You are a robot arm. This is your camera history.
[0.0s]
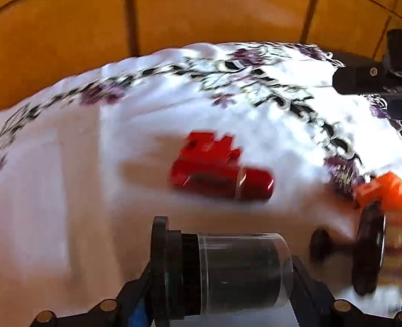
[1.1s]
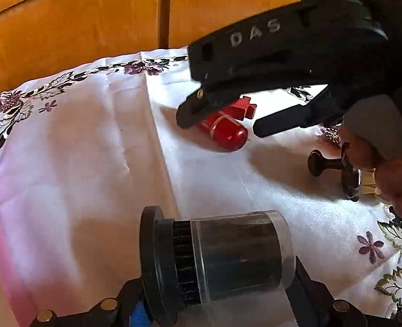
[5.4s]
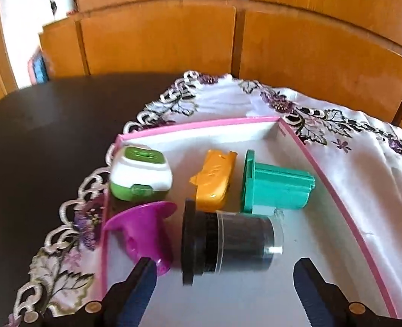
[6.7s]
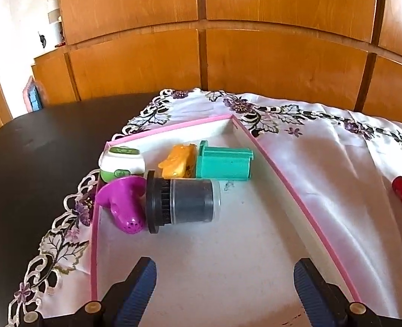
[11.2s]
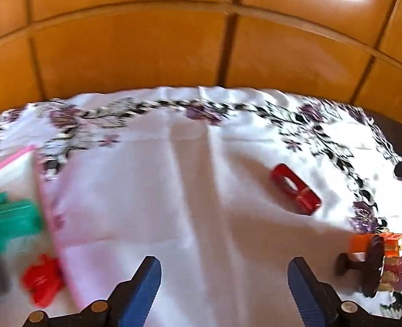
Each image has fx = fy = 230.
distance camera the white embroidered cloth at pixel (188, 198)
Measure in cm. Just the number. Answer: 24
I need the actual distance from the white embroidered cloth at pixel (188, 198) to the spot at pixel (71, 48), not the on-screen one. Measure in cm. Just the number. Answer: 37
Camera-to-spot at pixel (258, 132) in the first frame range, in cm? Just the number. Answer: 21
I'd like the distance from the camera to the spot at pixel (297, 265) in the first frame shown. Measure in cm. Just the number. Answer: 9
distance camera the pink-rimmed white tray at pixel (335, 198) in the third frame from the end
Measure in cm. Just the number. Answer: 17
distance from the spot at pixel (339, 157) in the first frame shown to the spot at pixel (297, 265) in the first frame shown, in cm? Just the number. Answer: 15
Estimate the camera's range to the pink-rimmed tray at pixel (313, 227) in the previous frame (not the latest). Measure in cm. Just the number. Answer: 17
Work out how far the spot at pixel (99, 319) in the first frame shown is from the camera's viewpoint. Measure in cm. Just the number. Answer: 6
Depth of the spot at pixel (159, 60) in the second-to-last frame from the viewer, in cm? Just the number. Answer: 51
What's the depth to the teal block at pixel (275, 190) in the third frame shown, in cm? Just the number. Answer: 18
